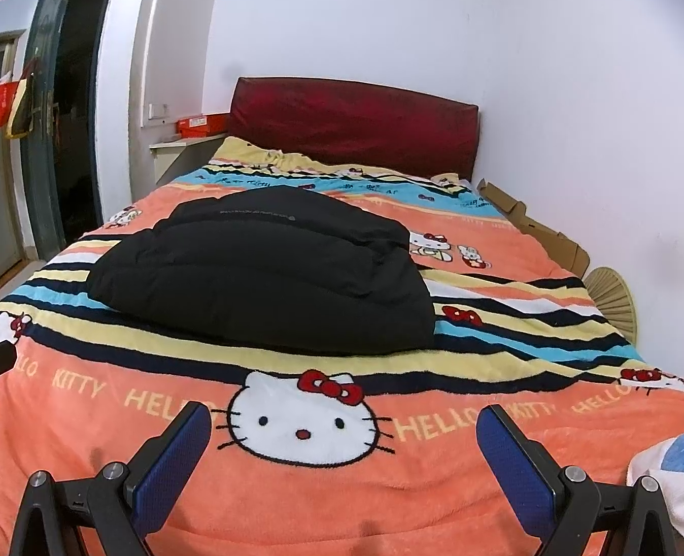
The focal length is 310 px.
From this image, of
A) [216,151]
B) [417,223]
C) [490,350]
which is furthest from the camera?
[216,151]

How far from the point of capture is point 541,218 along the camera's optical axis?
1012 millimetres

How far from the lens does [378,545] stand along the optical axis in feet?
0.548

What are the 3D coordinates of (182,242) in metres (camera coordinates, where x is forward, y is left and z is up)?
(0.401, 0.225, 0.055)

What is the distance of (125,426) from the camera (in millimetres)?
226

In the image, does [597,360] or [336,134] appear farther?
[336,134]

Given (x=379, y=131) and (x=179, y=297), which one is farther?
(x=379, y=131)

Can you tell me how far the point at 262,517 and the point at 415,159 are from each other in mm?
1806

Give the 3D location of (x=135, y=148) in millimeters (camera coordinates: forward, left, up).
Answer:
(1234, 1033, 689)

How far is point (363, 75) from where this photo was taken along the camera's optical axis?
5.249 ft

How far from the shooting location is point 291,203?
490 millimetres

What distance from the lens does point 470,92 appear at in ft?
5.156

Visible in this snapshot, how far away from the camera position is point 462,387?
35.2 cm

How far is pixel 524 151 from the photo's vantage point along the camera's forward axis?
1.129 m

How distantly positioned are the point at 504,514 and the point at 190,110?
7.237 ft

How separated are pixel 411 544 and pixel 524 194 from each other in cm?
133.7

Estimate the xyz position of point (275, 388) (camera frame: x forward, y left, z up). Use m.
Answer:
(0.319, 0.072, -0.118)

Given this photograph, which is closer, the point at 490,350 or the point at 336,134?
the point at 490,350

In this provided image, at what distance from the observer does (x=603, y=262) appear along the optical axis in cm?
64.4

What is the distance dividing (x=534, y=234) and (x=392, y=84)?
1.239m

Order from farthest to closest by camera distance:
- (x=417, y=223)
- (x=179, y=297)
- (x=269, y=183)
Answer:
(x=269, y=183), (x=417, y=223), (x=179, y=297)

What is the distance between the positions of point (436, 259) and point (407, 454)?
23.26 inches

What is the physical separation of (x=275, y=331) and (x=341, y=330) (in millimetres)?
82
